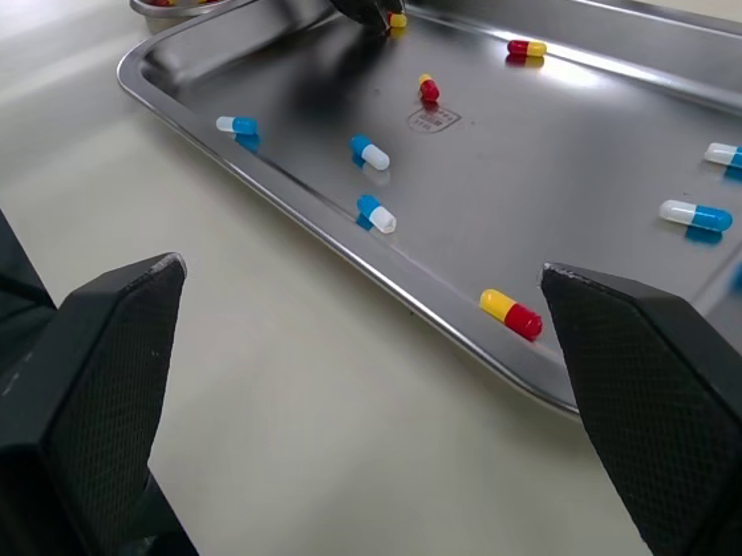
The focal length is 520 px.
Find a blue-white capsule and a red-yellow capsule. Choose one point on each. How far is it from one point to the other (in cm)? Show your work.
Blue-white capsule: pixel (712, 218), depth ≈ 17.2 cm
Red-yellow capsule: pixel (507, 311), depth ≈ 15.5 cm
Gap in the image plane ≈ 8.1 cm
Depth gap = 17.2 - 15.5 = 1.7 cm
Straight-line distance = √(gap in the image plane² + depth gap²) = √(8.1² + 1.7²) = 8.3 cm
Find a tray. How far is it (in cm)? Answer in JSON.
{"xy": [550, 163], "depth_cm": 21.4}
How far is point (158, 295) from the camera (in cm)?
8.5
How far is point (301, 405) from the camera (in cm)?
15.2
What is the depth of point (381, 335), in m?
0.167
